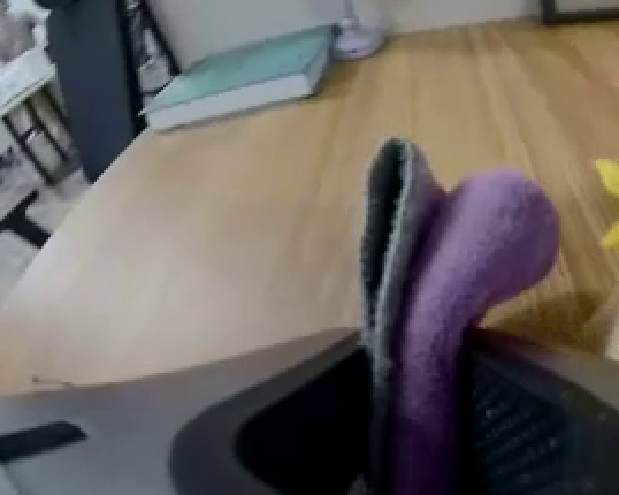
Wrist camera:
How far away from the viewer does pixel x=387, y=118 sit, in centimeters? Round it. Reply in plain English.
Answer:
The distance between the lens and pixel x=387, y=118 is 29 cm.
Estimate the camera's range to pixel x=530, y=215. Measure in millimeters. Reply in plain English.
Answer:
The z-distance from the camera to pixel x=530, y=215 is 84 mm.
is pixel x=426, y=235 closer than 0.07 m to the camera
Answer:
No
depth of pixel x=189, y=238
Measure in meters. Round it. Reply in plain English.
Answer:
The distance between the lens and pixel x=189, y=238 is 0.28 m.
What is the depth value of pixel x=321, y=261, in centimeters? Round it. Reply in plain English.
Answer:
From the viewpoint of this photo, pixel x=321, y=261 is 22 cm away.
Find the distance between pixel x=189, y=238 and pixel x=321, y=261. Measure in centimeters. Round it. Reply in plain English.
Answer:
The actual distance between pixel x=189, y=238 and pixel x=321, y=261 is close to 12 cm.
